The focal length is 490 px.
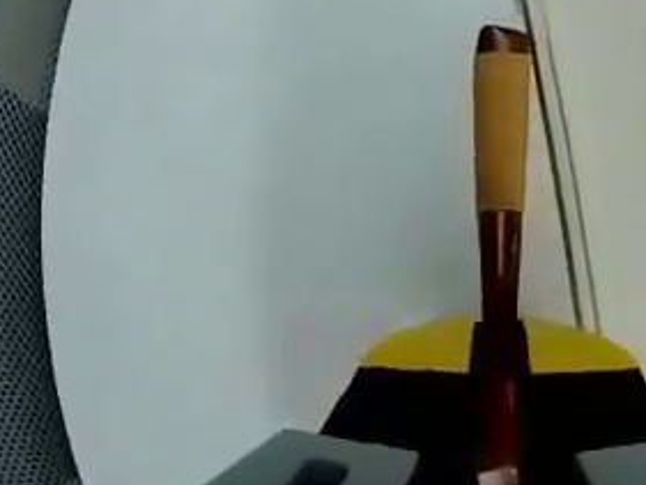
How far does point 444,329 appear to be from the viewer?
104 mm

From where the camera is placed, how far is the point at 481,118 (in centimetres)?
12.7

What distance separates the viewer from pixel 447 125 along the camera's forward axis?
0.13 meters

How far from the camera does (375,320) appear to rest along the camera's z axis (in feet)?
0.45

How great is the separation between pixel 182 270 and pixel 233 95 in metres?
0.06

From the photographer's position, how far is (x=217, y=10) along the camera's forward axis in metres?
0.16

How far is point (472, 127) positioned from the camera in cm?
13.2

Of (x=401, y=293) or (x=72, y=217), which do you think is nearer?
(x=401, y=293)

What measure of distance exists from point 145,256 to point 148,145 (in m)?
0.04

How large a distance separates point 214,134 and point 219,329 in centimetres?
6.2

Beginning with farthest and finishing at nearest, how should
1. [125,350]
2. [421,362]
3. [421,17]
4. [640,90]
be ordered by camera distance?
1. [125,350]
2. [421,17]
3. [640,90]
4. [421,362]

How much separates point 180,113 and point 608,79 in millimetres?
142

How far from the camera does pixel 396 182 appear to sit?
138 millimetres

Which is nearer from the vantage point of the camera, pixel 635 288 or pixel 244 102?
pixel 635 288

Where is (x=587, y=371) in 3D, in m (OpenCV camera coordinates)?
(0.047, 0.027, 0.082)

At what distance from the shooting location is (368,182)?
5.52 inches

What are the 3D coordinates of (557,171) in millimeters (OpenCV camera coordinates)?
(65, -19, 123)

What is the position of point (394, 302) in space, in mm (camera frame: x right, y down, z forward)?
(19, 17, 136)

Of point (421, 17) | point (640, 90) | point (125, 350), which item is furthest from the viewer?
point (125, 350)

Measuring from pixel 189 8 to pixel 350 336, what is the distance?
130 mm

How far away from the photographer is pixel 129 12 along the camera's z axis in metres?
0.18

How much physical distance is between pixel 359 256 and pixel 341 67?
5.8 centimetres
